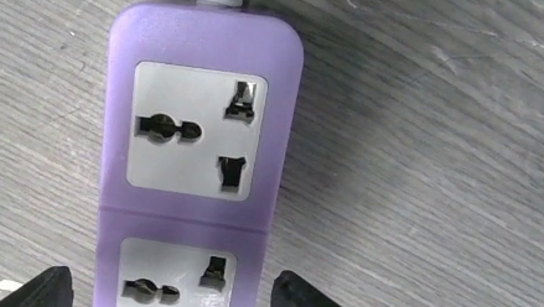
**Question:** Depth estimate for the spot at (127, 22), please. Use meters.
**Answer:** About 0.131 meters.

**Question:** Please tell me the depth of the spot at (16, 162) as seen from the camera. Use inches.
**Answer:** About 6.7 inches.

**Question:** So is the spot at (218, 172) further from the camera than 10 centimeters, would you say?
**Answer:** Yes.

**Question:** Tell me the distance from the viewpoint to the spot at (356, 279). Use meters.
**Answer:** About 0.188 meters.

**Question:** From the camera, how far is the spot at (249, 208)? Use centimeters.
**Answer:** About 14.5 centimeters.

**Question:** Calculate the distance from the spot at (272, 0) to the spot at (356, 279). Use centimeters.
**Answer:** About 9.5 centimeters.

